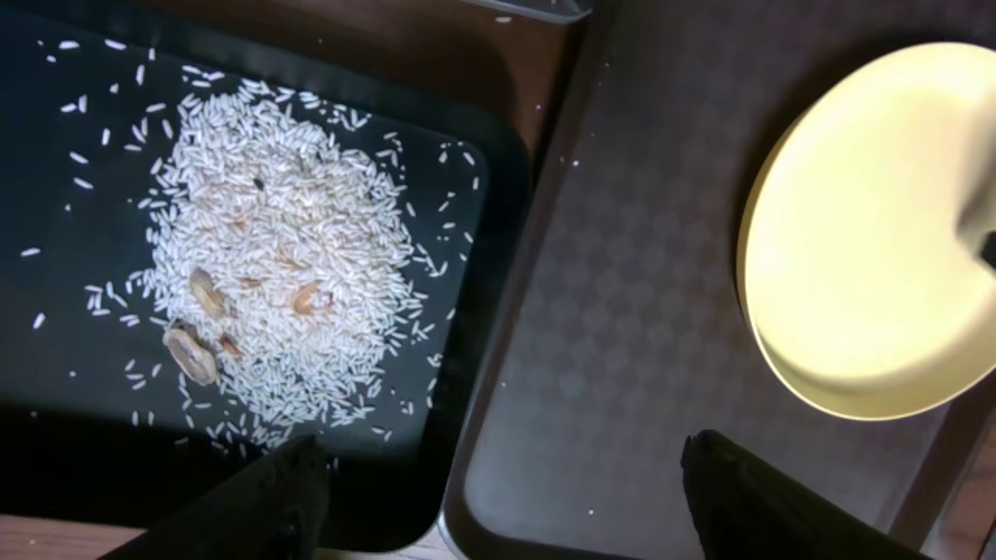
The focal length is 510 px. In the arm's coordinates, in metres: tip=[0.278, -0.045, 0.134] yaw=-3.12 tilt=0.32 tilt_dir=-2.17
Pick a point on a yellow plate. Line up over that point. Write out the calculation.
Yellow plate: pixel (869, 294)
Spot straight below the gripper: (442, 293)
Gap right in the image ≈ 0.229 m
Gap up in the image ≈ -0.008 m
Image right, in the arm's axes = (cos(yaw), sin(yaw)) = (cos(-3.12), sin(-3.12)) = (-1.000, -0.022)
Image up, in the arm's axes = (-sin(yaw), cos(yaw)) = (0.022, -1.000)
Move = gap right · image right + gap up · image up = 0.229 · (-1.000, -0.022) + (-0.008) · (0.022, -1.000) = (-0.229, 0.003) m
Target = tip + move = (0.278, -0.045) + (-0.229, 0.003) = (0.049, -0.042) m
Length of the move = √((-0.229)² + 0.003²) = 0.229 m
Lined up before the move (within 0.02 m)? 0.229 ≥ 0.02, so no
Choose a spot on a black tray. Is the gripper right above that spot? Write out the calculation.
Black tray: pixel (98, 472)
Spot straight below the gripper: (442, 293)
Gap right in the image ≈ -0.148 m
Gap up in the image ≈ -0.070 m
Image right, in the arm's axes = (cos(yaw), sin(yaw)) = (cos(-3.12), sin(-3.12)) = (-1.000, -0.022)
Image up, in the arm's axes = (-sin(yaw), cos(yaw)) = (0.022, -1.000)
Move = gap right · image right + gap up · image up = -0.148 · (-1.000, -0.022) + (-0.070) · (0.022, -1.000) = (0.146, 0.073) m
Target = tip + move = (0.278, -0.045) + (0.146, 0.073) = (0.424, 0.028) m
Length of the move = √(0.146² + 0.073²) = 0.163 m
Lined up (within 0.02 m)? 0.163 ≥ 0.02, so no
